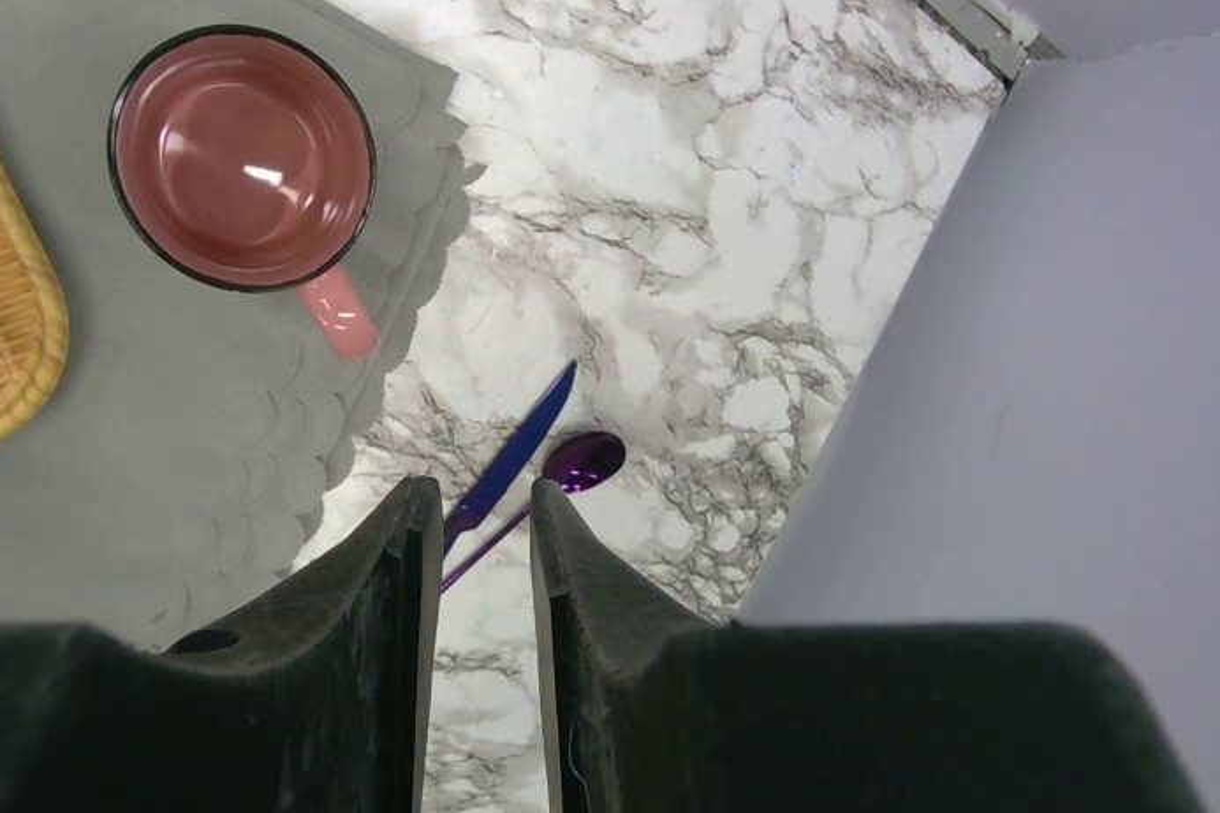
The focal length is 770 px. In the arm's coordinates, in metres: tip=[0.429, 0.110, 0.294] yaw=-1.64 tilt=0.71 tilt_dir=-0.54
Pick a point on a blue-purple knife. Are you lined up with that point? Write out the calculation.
Blue-purple knife: at (477, 500)
Where the gripper would land if it went straight down: (345, 347)
Gap right in the image ≈ 0.089 m
Gap up in the image ≈ -0.119 m
Image right, in the arm's axes = (cos(yaw), sin(yaw)) = (cos(-1.64), sin(-1.64)) = (-0.069, -0.998)
Image up, in the arm's axes = (-sin(yaw), cos(yaw)) = (0.998, -0.069)
Move = gap right × image right + gap up × image up = 0.089 × (-0.069, -0.998) + (-0.119) × (0.998, -0.069) = (-0.125, -0.081) m
Target = tip + move = (0.429, 0.110) + (-0.125, -0.081) = (0.304, 0.029) m
Length of the move = √((-0.125)² + (-0.081)²) = 0.149 m
Lined up (within 0.02 m)? 0.149 ≥ 0.02, so no
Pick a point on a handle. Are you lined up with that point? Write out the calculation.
Handle: at (328, 294)
Where the gripper would land if it went straight down: (345, 347)
Gap right in the image ≈ -0.007 m
Gap up in the image ≈ 0.023 m
Image right, in the arm's axes = (cos(yaw), sin(yaw)) = (cos(-1.64), sin(-1.64)) = (-0.069, -0.998)
Image up, in the arm's axes = (-sin(yaw), cos(yaw)) = (0.998, -0.069)
Move = gap right × image right + gap up × image up = -0.007 × (-0.069, -0.998) + 0.023 × (0.998, -0.069) = (0.023, 0.005) m
Target = tip + move = (0.429, 0.110) + (0.023, 0.005) = (0.452, 0.115) m
Length of the move = √(0.023² + 0.005²) = 0.024 m
Lined up (within 0.02 m)? 0.024 ≥ 0.02, so no
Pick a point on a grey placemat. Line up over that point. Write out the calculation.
Grey placemat: at (120, 521)
Where the gripper would land if it went straight down: (345, 347)
Gap right in the image ≈ -0.102 m
Gap up in the image ≈ -0.098 m
Image right, in the arm's axes = (cos(yaw), sin(yaw)) = (cos(-1.64), sin(-1.64)) = (-0.069, -0.998)
Image up, in the arm's axes = (-sin(yaw), cos(yaw)) = (0.998, -0.069)
Move = gap right × image right + gap up × image up = -0.102 × (-0.069, -0.998) + (-0.098) × (0.998, -0.069) = (-0.091, 0.109) m
Target = tip + move = (0.429, 0.110) + (-0.091, 0.109) = (0.338, 0.219) m
Length of the move = √((-0.091)² + 0.109²) = 0.142 m
Lined up before moving (within 0.02 m)? 0.142 ≥ 0.02, so no
